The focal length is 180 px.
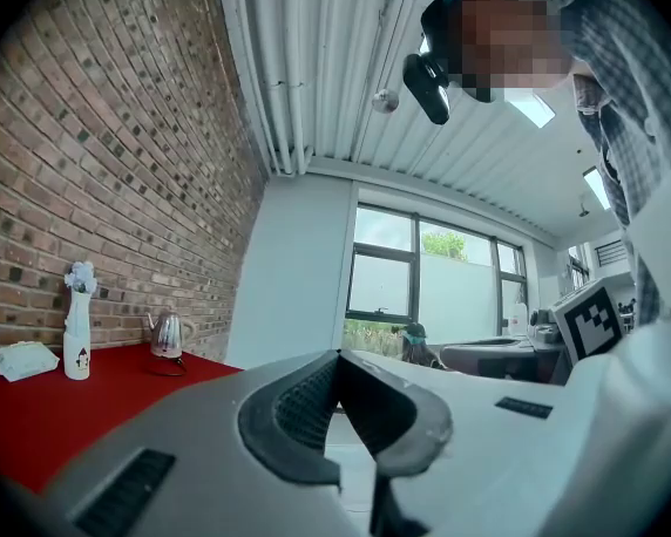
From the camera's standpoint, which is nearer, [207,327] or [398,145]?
[207,327]

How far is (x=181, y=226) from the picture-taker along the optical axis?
80.9 cm

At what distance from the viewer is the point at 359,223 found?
229.2 centimetres

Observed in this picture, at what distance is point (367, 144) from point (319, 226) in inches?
43.61

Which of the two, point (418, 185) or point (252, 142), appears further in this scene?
point (418, 185)

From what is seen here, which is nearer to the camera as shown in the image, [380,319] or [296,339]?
[296,339]

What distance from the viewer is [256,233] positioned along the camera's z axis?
1835 millimetres

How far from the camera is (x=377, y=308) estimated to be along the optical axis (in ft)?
6.78

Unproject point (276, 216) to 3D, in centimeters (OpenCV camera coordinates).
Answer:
(-66.9, -59.1, 190.0)

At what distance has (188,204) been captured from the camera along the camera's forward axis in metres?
0.82

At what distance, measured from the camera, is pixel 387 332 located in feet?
6.68

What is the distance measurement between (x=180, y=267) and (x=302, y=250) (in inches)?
45.62

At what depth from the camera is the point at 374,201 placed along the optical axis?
228.2cm

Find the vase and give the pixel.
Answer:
(78, 341)

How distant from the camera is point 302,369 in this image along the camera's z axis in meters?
0.08

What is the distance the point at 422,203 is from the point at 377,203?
619 mm

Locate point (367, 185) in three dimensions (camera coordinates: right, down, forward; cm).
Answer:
(40.7, -104.5, 209.3)

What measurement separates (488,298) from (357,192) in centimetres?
260.0
